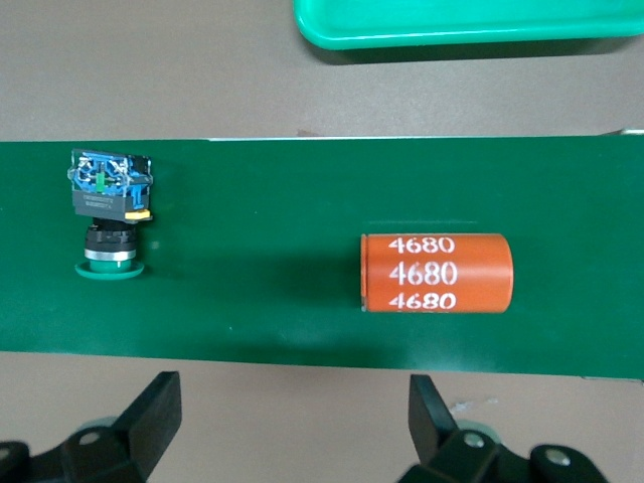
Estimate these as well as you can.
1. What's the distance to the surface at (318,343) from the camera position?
Approximately 26 cm
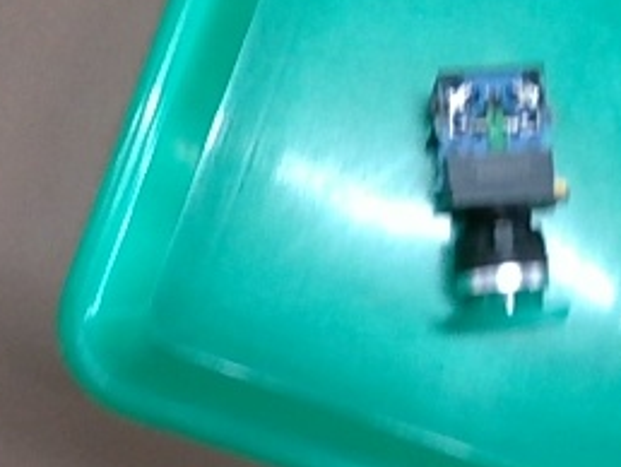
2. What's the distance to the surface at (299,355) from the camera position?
Approximately 31 cm
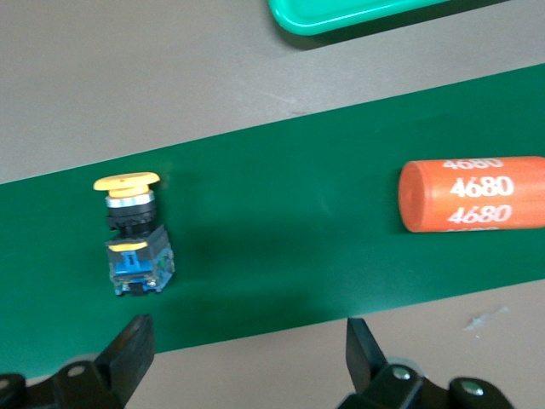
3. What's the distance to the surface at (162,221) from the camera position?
Approximately 23 cm
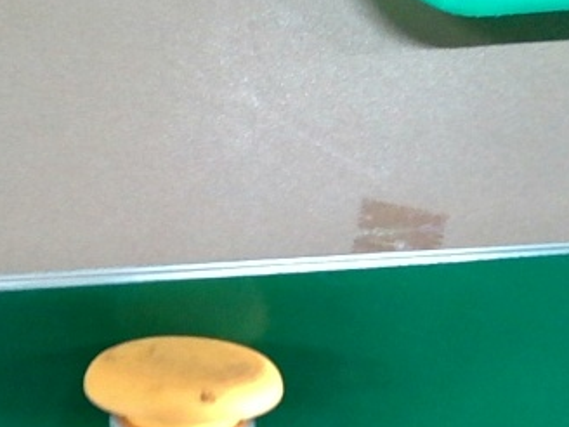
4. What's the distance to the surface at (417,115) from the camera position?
Approximately 23 cm
